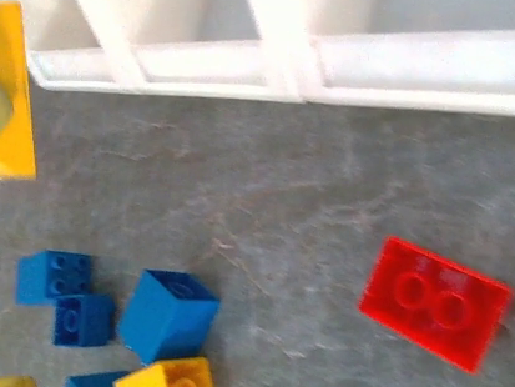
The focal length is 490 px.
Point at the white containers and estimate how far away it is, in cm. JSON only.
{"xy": [442, 60], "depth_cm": 16.7}
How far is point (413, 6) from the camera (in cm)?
21.9
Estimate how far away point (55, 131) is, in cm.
39.6
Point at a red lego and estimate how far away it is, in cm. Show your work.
Position in the image: (435, 302)
Opposite edges: (373, 272), (496, 333)
Span in pixels = √((496 - 373)² + (333 - 272)²) = 137 px
Real span ≈ 4.8 cm
Distance from the camera = focal length · real span / span in pixels = 490 · 4.8 / 137 = 17.2 cm
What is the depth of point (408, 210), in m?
0.208
